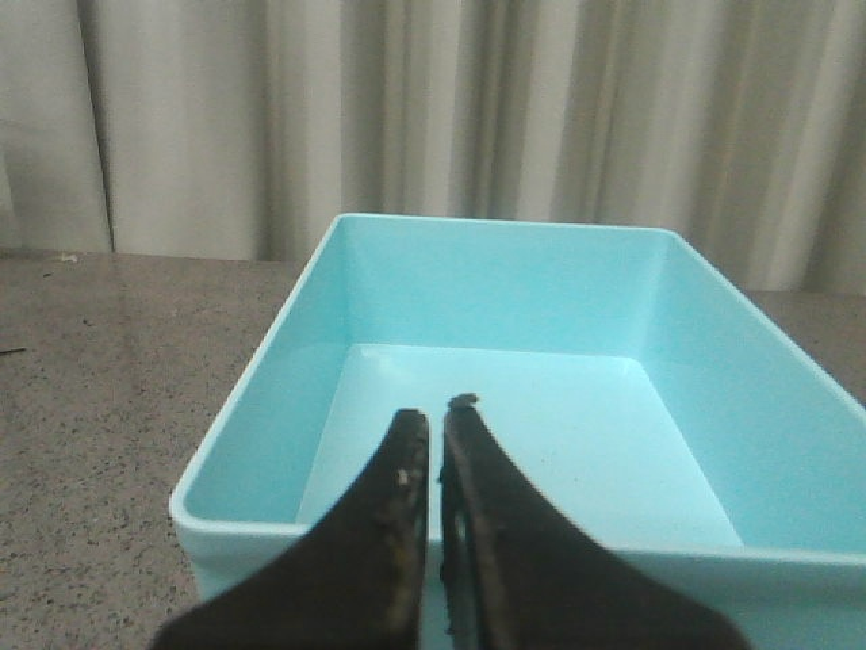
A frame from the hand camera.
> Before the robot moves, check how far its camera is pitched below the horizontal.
25°
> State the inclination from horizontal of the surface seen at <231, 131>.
90°
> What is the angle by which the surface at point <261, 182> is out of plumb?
1°
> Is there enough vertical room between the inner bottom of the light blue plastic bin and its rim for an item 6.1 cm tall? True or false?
true
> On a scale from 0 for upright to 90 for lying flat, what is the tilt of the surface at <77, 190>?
3°
